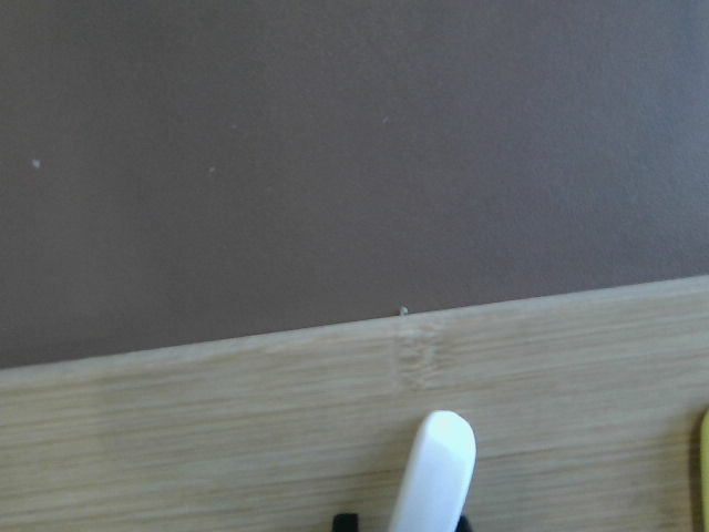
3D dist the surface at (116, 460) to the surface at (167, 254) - 63 millimeters
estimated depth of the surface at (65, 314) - 164 millimeters
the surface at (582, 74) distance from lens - 157 millimeters
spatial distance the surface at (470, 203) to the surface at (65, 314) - 133 millimeters
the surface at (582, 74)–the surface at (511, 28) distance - 26 millimeters
